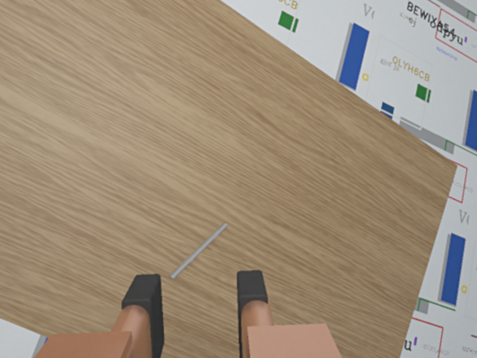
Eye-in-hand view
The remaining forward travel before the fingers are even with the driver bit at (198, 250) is 0.203 m.
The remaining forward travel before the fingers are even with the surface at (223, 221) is 0.222 m.
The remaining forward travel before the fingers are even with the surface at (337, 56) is 0.313 m.
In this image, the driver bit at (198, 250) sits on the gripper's left.
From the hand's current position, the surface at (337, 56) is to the right.
